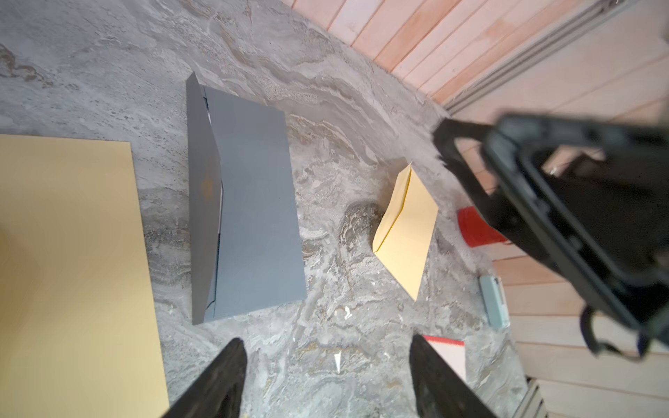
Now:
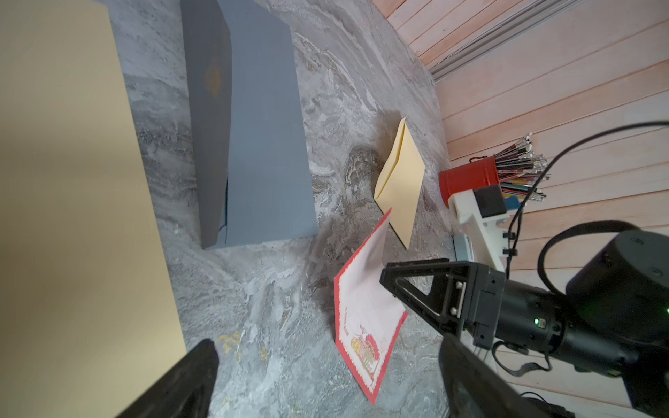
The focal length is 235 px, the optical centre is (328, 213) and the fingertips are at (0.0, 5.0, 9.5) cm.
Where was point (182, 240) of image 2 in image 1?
[175, 318]
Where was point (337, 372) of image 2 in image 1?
out of view
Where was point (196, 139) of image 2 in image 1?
[192, 231]
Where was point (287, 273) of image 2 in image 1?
[274, 339]
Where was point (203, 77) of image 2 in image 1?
[199, 186]
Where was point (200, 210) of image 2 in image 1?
[192, 291]
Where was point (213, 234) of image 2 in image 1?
[201, 311]
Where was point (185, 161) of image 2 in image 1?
[182, 250]
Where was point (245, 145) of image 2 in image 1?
[236, 226]
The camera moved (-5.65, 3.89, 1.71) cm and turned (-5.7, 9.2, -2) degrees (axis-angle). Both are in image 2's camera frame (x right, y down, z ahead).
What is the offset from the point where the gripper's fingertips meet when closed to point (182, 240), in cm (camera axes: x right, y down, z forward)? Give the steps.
Match in image 1: (175, 318)
Lens distortion: small
Corrected for the turn = (175, 318) rotated by (5.7, -9.2, 2) degrees = (119, 296)
Disparity in x = 119 − 182 = -63 px
Pixels from centre = 119 − 328 = -209 px
Depth = (focal length × move right − pixels from centre × move ahead) ÷ disparity = (235 × (-5.65) − (-209) × 1.71) ÷ (-63) = (-1327.75 − (-357.39)) ÷ (-63) = -970.36 ÷ (-63) = 15.4 cm
Right of the camera ≈ -9.6 cm
Down from the camera ≈ 1.6 cm
From the fingertips = (right, down, depth) − fingertips = (-9.6, 1.6, 15.4) − (0.0, 5.0, 9.5) = (-9.6, -3.4, 5.9) cm
Between the fingers? no
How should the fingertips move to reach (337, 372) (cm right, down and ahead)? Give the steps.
Match in image 1: out of view, so can't triangulate
Depth by eye ≈ 22.7 cm
Right of the camera ≈ 0.8 cm
Down from the camera ≈ 14.4 cm
From the fingertips = (right, down, depth) − fingertips = (0.8, 14.4, 22.7) − (0.0, 5.0, 9.5) = (0.8, 9.4, 13.2) cm
Between the fingers? no
